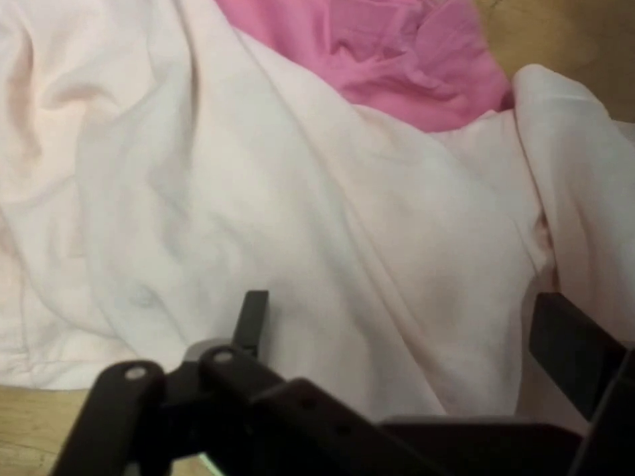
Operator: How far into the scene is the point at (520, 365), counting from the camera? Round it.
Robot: 7 inches
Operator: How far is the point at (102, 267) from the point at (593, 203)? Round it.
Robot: 7 inches
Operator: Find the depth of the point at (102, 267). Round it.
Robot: 7 inches
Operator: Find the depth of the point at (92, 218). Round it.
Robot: 7 inches
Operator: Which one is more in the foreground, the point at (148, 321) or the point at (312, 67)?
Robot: the point at (148, 321)
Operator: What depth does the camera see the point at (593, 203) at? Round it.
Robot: 8 inches
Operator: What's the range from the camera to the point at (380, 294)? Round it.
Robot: 7 inches
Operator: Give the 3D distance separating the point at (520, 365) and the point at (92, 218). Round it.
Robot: 7 inches
